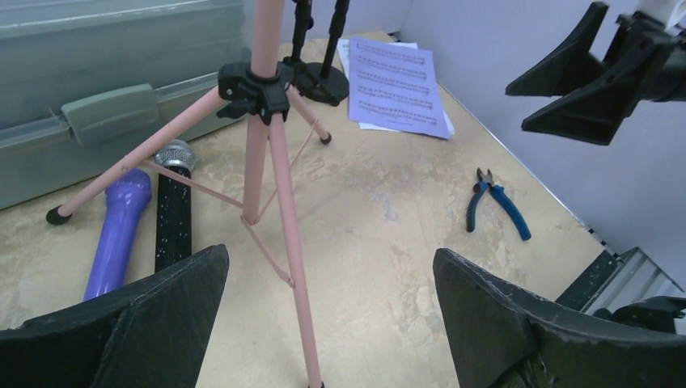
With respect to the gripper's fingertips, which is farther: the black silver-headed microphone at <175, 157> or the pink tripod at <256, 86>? the black silver-headed microphone
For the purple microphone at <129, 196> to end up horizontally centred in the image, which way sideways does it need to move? right
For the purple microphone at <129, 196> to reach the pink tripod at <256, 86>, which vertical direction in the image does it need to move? up
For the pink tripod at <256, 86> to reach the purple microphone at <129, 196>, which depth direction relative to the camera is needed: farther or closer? farther
